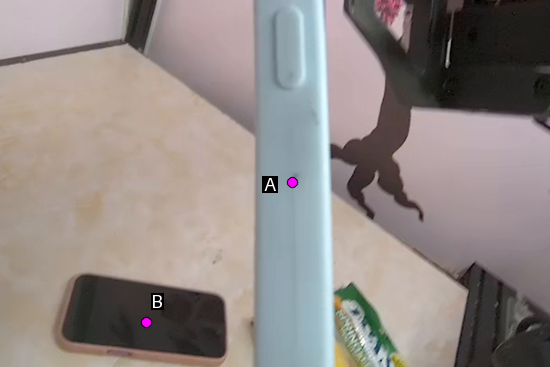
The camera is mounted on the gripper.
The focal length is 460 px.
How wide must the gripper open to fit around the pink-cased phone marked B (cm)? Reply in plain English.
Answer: 7.0 centimetres wide.
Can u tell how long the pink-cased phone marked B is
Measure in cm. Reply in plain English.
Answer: Around 15.2 centimetres long.
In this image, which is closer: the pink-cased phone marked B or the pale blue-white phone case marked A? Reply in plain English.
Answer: That would be the pale blue-white phone case.
